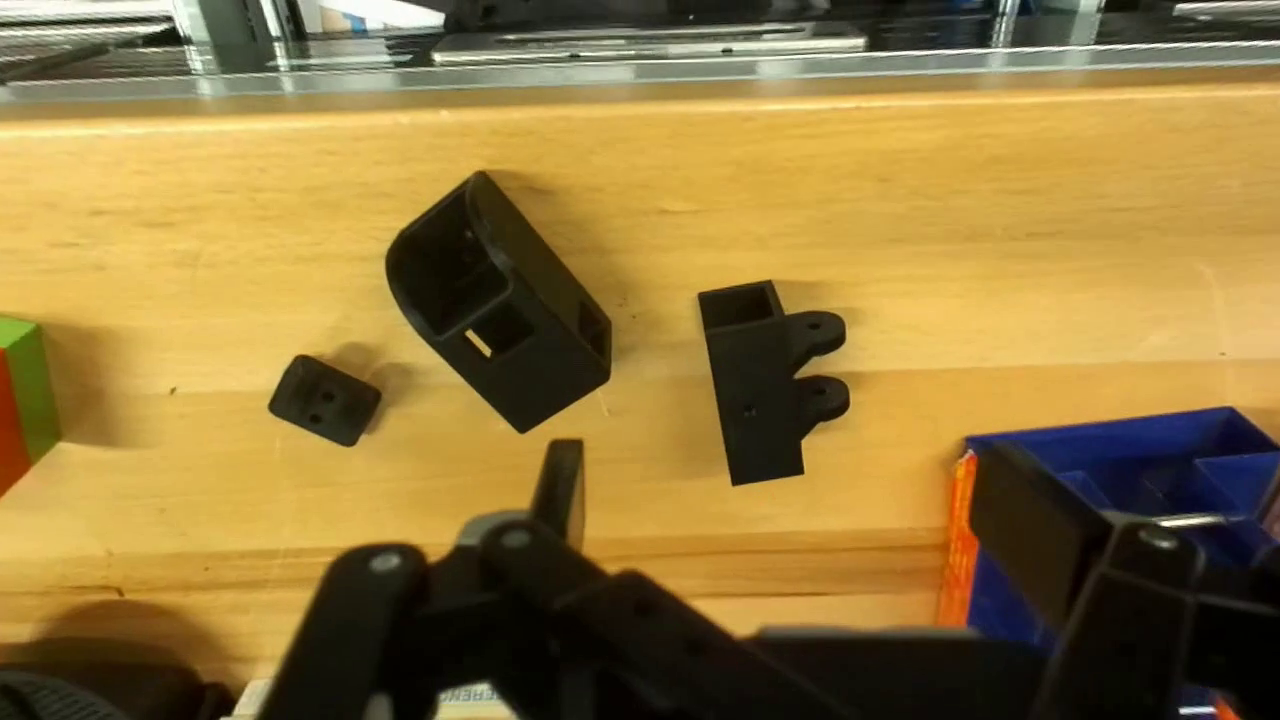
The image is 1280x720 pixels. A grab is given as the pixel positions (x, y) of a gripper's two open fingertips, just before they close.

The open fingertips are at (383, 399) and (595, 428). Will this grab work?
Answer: No

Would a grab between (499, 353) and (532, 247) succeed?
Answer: No

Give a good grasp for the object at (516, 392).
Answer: [[378, 271], [614, 299]]

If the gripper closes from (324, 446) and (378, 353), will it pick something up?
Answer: Yes

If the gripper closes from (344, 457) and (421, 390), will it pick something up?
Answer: No

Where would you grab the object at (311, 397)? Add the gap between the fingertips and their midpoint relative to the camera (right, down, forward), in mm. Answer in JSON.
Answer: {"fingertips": [[305, 439], [358, 340]], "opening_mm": 61, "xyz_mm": [-136, 12, 319]}

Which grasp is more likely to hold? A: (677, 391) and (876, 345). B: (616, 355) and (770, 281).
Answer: A

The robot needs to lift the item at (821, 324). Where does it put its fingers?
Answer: [[686, 383], [865, 350]]

